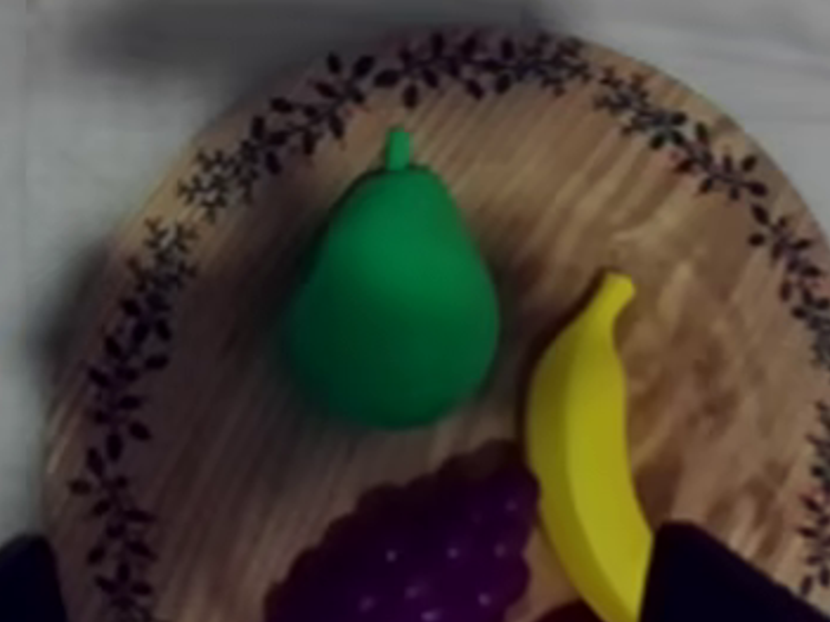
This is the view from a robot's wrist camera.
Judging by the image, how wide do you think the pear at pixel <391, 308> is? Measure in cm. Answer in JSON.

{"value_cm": 6}

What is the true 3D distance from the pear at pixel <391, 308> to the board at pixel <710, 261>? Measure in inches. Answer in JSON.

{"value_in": 5}

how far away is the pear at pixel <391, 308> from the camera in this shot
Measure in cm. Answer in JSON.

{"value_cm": 25}

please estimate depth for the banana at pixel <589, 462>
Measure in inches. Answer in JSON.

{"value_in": 11}

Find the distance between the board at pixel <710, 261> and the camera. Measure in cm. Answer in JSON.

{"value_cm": 32}

